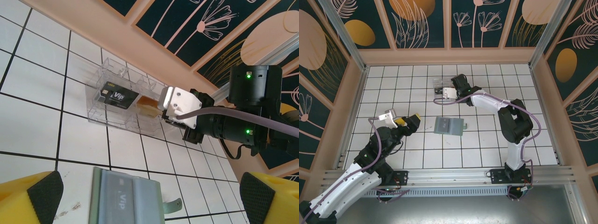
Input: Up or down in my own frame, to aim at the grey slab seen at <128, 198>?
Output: down
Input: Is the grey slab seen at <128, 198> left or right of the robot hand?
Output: left
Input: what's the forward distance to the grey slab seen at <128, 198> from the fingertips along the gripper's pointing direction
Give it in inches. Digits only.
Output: 6
